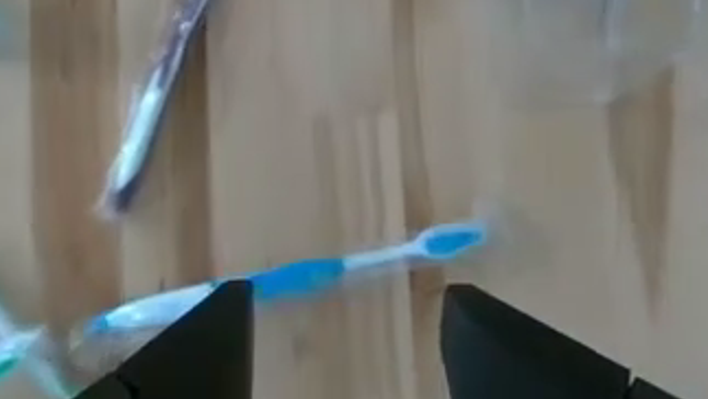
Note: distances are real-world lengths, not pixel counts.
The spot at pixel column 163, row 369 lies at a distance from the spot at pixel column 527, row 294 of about 0.277 m.
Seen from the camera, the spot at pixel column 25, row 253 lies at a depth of 0.332 m.
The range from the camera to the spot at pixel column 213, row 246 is 0.333 m.
